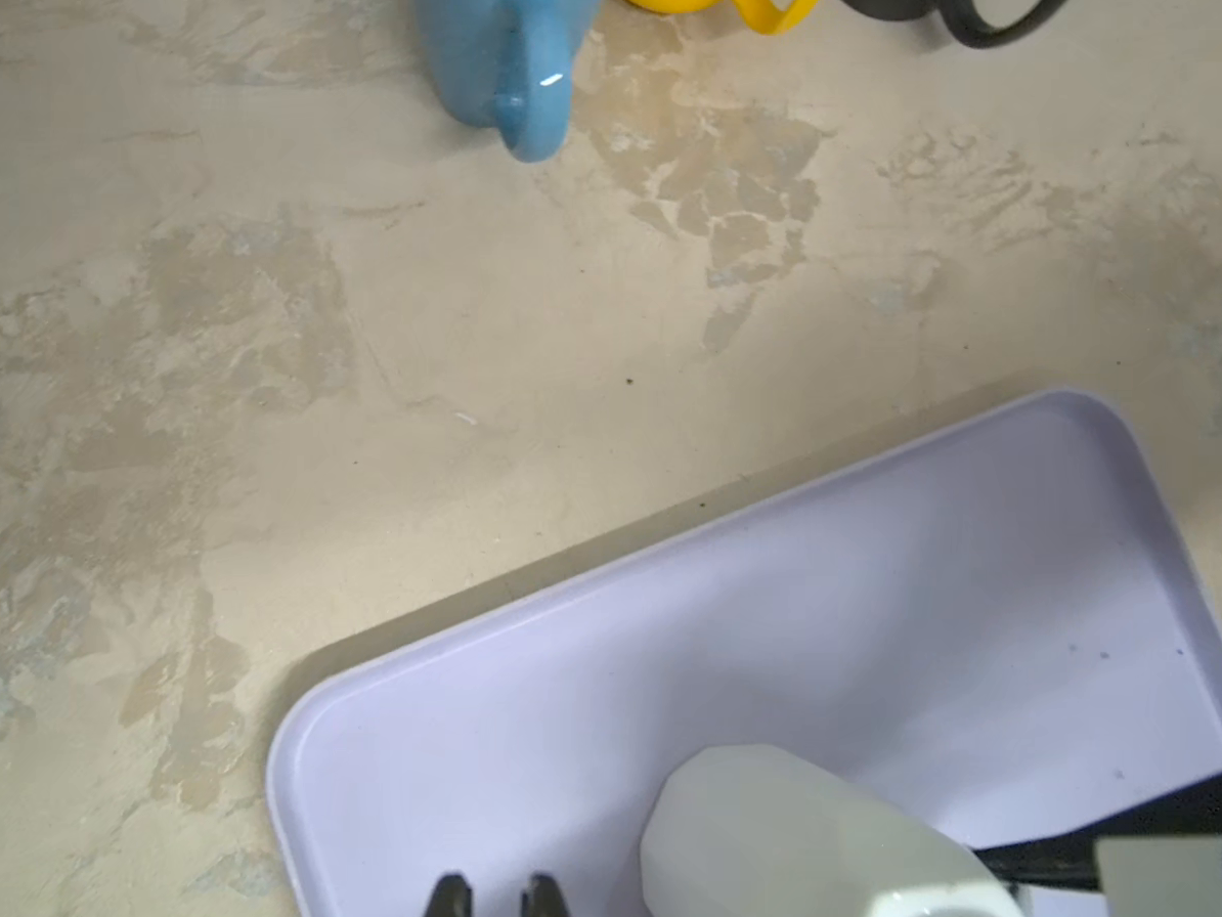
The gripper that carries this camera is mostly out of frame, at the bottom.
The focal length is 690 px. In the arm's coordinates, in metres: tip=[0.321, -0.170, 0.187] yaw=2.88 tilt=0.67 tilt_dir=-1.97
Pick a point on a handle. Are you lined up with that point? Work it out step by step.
Handle: pixel (533, 78)
Spot straight below the gripper: (464, 761)
Gap right in the picture ≈ 0.017 m
Gap up in the picture ≈ 0.195 m
Picture right, in the arm's axes = (cos(yaw), sin(yaw)) = (cos(2.88), sin(2.88)) = (-0.966, 0.259)
Picture up, in the arm's axes = (-sin(yaw), cos(yaw)) = (-0.259, -0.966)
Move = gap right * picture right + gap up * picture up = 0.017 * (-0.966, 0.259) + 0.195 * (-0.259, -0.966) = (-0.067, -0.184) m
Target = tip + move = (0.321, -0.170) + (-0.067, -0.184) = (0.254, -0.354) m
Length of the move = sqrt((-0.067)^2 + (-0.184)^2) = 0.196 m
Lined up (within 0.02 m)? 0.196 >= 0.02, so no
